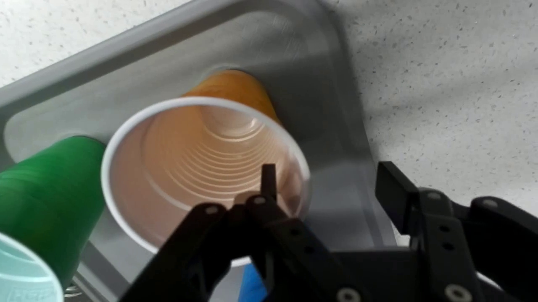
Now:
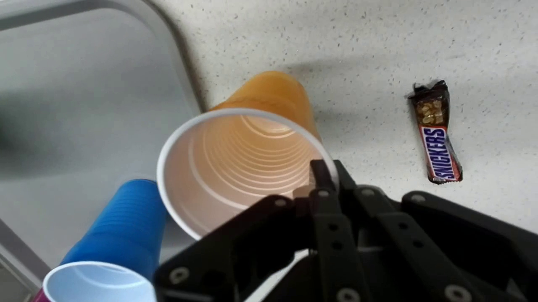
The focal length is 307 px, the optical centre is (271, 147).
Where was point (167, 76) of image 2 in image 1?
[316, 82]
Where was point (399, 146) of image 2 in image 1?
out of view
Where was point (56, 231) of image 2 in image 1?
hidden
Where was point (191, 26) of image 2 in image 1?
[348, 15]
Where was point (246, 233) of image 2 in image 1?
on the gripper
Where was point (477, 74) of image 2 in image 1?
out of view
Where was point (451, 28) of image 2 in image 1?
out of view
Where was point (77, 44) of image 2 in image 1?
[217, 61]
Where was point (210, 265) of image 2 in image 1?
on the gripper
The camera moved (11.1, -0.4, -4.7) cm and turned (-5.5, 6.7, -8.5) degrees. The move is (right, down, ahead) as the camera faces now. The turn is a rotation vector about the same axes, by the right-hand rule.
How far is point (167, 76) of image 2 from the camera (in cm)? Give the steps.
Match in image 1: (316, 82)
Lens distortion: small
Corrected for the turn = (316, 82) rotated by (5.5, -6.7, 8.5) degrees = (292, 56)
Disparity in x = 292 - 167 = 125 px
Pixels from centre = 292 - 271 = 21 px
Depth = (focal length × move right - pixels from centre × move ahead) / disparity = (307 × 11.1 - 21 × (-4.7)) / 125 = (3407.7 - (-98.7)) / 125 = 3506.4 / 125 = 28.1 cm
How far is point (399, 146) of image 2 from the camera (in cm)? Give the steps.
Match in image 1: out of view, so can't triangulate
Estimated depth ≈ 34.2 cm
